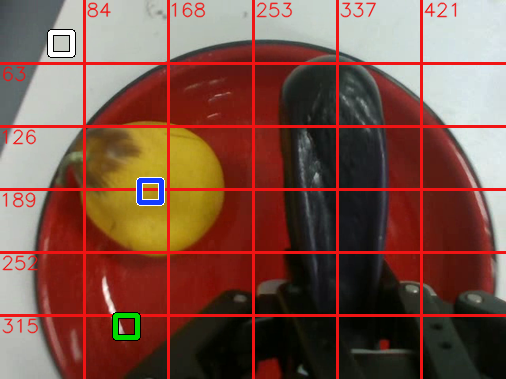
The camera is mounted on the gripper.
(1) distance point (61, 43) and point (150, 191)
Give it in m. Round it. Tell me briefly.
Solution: About 0.14 m.
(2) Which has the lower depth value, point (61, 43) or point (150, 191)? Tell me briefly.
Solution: Going with point (150, 191).
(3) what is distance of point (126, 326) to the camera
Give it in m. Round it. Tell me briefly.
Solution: Maybe 0.29 m.
